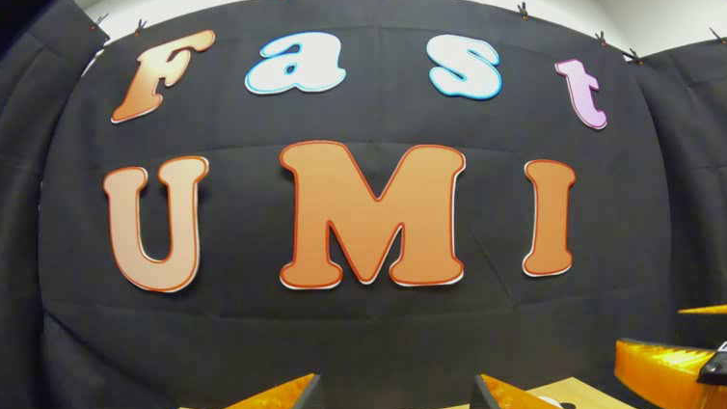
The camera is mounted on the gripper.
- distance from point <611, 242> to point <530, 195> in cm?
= 31.2
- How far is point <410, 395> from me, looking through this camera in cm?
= 57.1
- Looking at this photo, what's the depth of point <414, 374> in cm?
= 57.6
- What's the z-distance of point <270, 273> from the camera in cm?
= 57.6
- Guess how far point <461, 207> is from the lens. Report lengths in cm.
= 60.5
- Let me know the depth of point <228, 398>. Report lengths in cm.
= 55.0
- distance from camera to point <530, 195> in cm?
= 62.6
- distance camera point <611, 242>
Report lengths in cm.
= 62.6
